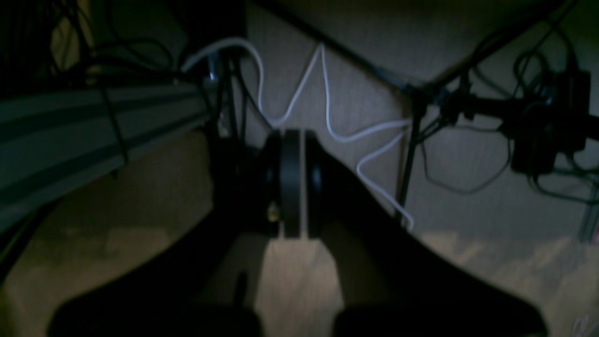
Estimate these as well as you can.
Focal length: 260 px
Give the depth of point 293,72 relative to the camera. Use mm. 631 millimeters
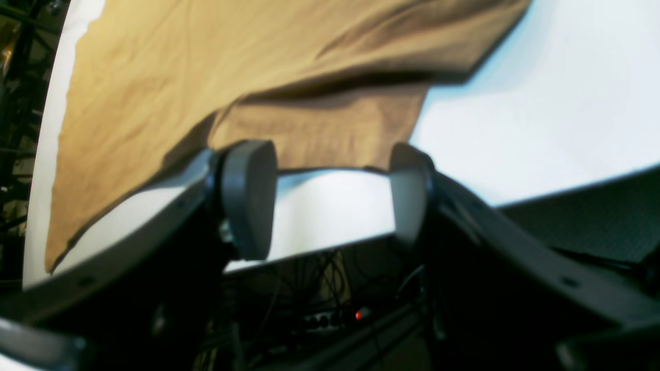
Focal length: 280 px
Give the depth of point 411,69 relative to the camera. Use mm. 133 millimeters
